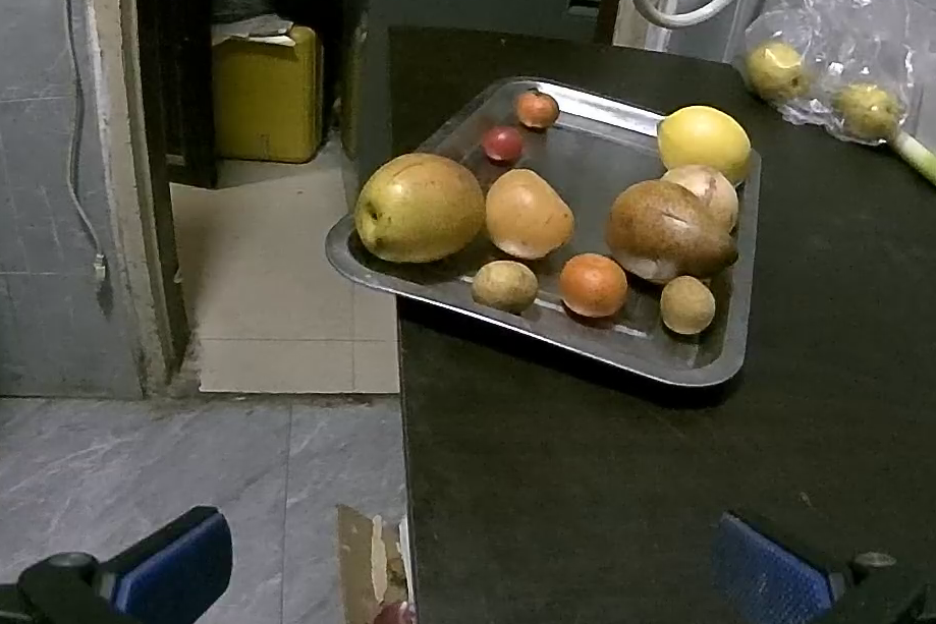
Pushing the small orange-red round fruit seen at 594,285 to the metal tray seen at 599,148 moves it, in depth from the camera, farther
Along the image's vertical axis, the metal tray seen at 599,148 is displaced from the small orange-red round fruit seen at 594,285 in this direction: up.
